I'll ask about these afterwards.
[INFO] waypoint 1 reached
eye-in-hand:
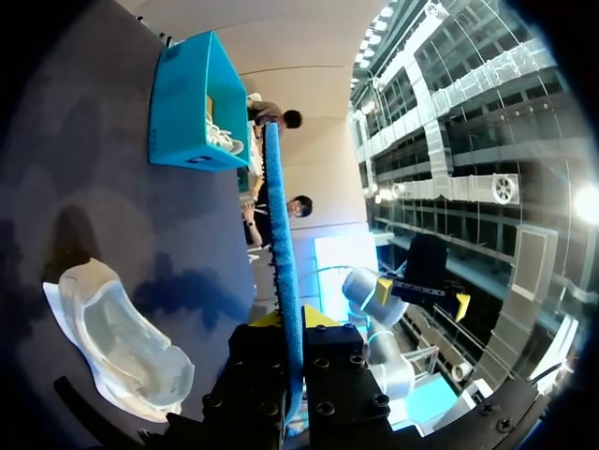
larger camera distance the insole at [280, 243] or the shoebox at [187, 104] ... the shoebox
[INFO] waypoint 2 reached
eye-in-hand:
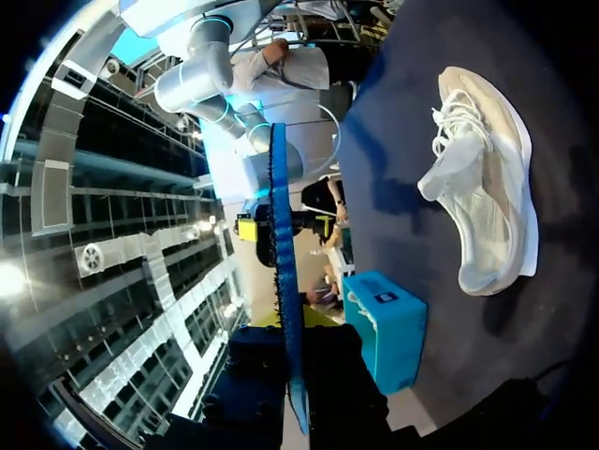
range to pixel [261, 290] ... 104.1 in
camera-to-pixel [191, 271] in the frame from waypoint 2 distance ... 218.0 in
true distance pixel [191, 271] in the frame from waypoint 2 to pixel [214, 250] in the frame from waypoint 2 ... 58.1 in
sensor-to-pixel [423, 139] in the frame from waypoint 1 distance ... 168.4 in
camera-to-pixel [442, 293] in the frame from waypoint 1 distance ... 8.6 in
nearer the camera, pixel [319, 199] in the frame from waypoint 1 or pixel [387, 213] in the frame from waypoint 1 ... pixel [319, 199] in the frame from waypoint 1
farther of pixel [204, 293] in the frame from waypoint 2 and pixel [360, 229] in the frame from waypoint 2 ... pixel [204, 293] in the frame from waypoint 2
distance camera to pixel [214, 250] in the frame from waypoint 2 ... 270.9 in
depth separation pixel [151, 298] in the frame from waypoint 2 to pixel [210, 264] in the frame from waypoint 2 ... 110.9 in
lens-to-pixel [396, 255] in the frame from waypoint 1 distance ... 251.0 in
